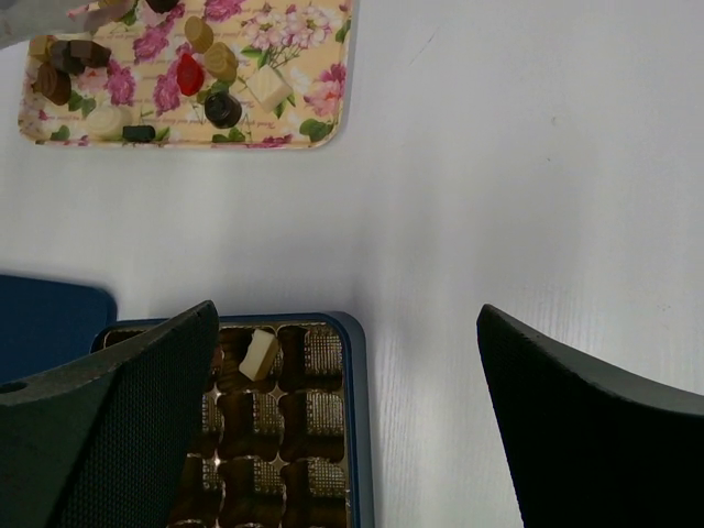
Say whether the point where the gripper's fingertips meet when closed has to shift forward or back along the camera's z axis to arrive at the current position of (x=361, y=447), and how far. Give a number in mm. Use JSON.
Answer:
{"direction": "forward", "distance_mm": 124}

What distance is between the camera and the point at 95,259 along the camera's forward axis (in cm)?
36.5

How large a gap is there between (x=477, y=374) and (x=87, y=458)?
0.260m

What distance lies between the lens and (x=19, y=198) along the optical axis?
1.269ft

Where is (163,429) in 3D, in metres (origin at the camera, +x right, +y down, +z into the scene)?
(-0.048, 0.042, 0.108)

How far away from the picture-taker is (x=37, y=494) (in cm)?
6.8

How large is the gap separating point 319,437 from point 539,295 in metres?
0.181

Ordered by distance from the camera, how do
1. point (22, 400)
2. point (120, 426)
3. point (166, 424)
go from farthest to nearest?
point (166, 424), point (120, 426), point (22, 400)

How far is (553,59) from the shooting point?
0.305 metres

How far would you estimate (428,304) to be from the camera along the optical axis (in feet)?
1.009

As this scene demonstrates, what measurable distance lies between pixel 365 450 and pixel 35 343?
300 millimetres

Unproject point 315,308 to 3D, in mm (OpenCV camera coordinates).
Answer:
(-29, 34, 324)

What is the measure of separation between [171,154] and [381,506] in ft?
1.048

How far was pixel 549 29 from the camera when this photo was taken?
30.8 centimetres

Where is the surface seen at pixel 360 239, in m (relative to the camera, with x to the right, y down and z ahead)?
(0.005, -0.018, 0.321)

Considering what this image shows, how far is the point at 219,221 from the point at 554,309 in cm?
25.8

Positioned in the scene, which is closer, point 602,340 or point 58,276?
point 602,340

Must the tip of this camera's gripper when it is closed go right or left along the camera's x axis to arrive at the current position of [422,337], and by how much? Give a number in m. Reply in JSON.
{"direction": "right", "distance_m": 0.052}

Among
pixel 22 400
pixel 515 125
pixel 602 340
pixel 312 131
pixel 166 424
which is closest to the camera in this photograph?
pixel 22 400

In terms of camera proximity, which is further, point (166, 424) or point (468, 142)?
point (468, 142)

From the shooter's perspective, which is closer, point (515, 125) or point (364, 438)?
point (364, 438)

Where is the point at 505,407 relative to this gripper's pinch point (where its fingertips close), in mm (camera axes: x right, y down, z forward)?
(46, 24, -26)

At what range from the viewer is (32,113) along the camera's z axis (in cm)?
38.1

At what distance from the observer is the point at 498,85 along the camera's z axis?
311 mm

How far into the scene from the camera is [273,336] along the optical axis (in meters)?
0.301

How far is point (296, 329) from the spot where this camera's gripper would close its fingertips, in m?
0.162

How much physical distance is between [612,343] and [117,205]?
395 mm
